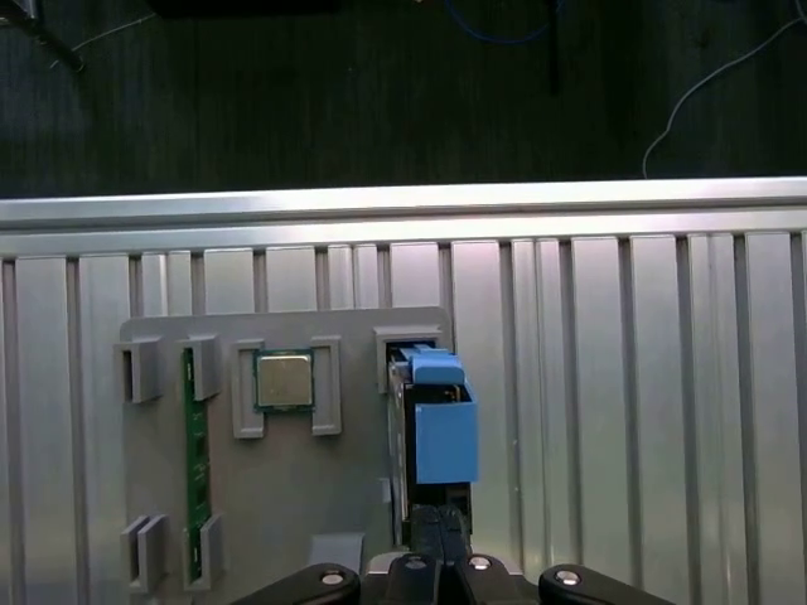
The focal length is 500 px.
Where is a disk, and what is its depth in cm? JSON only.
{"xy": [435, 417], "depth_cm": 16.3}
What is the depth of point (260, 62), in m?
1.110
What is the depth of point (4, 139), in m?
1.100
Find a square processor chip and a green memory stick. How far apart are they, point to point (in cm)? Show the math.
Square processor chip: at (286, 380), depth ≈ 29.7 cm
Green memory stick: at (193, 460), depth ≈ 28.7 cm
Difference in the image plane ≈ 6.9 cm
Depth difference = 29.7 - 28.7 = 1.0 cm
Straight-line distance = sqrt(difference in the image plane^2 + depth difference^2) = sqrt(6.9^2 + 1.0^2) = 7.0 cm
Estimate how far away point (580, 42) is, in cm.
114.1
